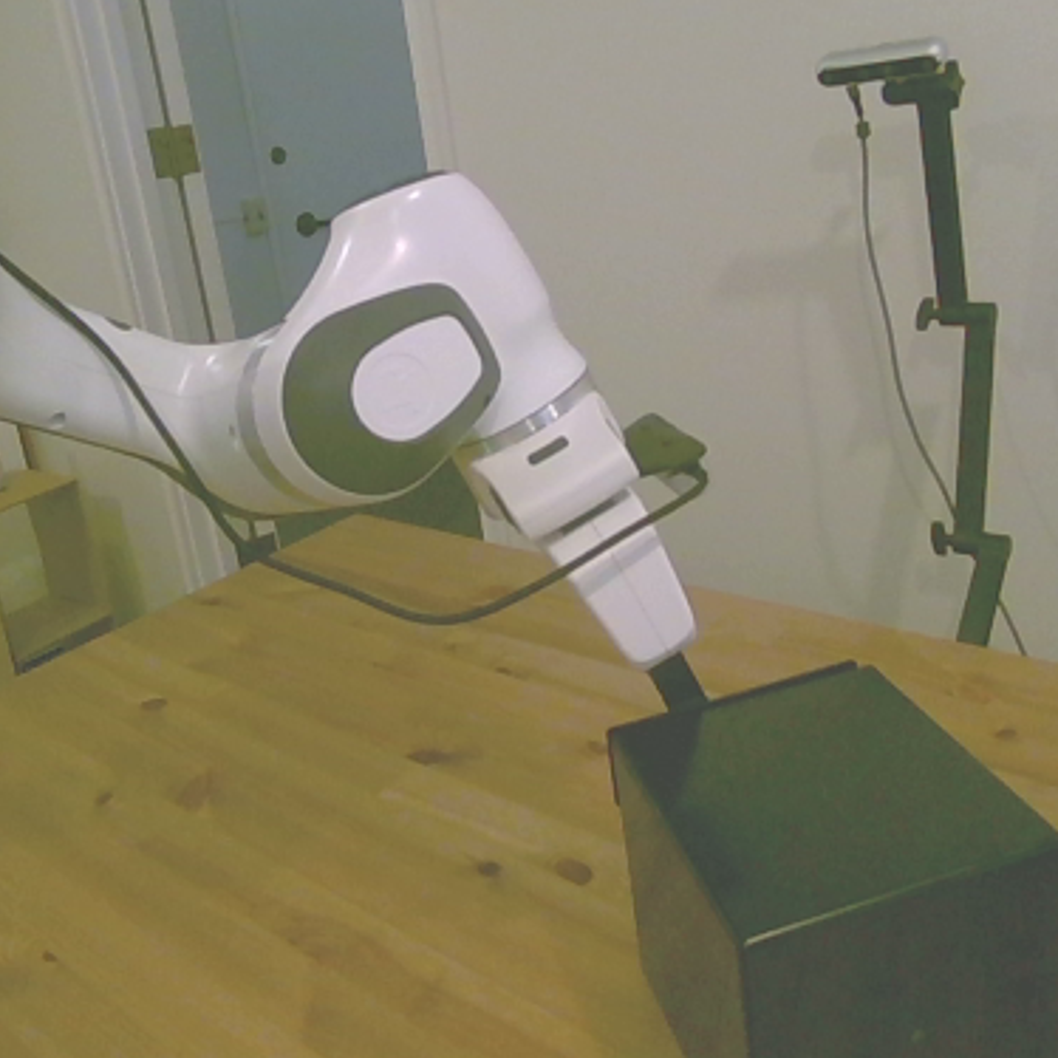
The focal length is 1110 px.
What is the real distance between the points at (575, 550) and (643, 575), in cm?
3.4
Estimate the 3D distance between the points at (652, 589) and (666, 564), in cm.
1.4
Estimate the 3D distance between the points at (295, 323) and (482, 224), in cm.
10.6
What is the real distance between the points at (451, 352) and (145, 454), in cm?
17.2
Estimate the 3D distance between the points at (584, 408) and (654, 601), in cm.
10.5
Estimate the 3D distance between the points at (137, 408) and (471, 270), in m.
0.178
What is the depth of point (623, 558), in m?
0.515
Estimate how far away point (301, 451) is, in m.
0.481
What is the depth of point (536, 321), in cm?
55.6
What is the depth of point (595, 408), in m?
0.562
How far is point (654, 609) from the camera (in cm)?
51.7
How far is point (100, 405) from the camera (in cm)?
53.2
